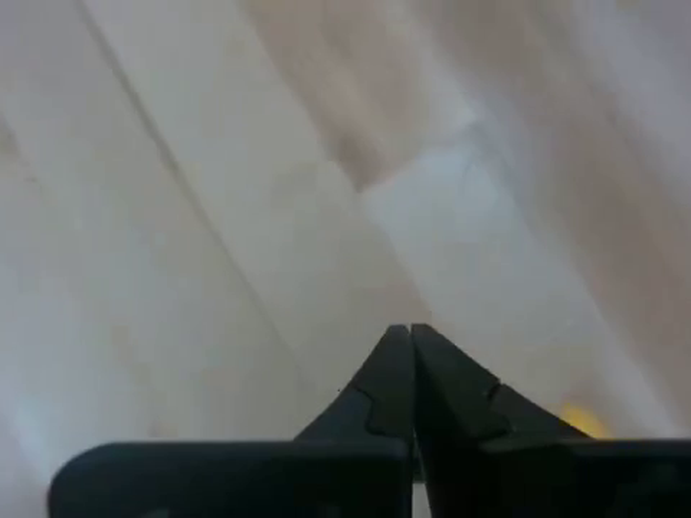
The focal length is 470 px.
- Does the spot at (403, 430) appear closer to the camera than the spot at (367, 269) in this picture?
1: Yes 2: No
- 1
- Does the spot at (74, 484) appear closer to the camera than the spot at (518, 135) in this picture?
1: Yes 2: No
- 1
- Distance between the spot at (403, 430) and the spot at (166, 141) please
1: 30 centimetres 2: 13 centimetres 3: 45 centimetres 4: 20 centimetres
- 2
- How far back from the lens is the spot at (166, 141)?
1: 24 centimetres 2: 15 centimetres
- 2
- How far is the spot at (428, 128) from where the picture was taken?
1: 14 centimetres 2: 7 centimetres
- 1
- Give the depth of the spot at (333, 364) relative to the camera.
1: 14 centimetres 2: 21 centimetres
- 1
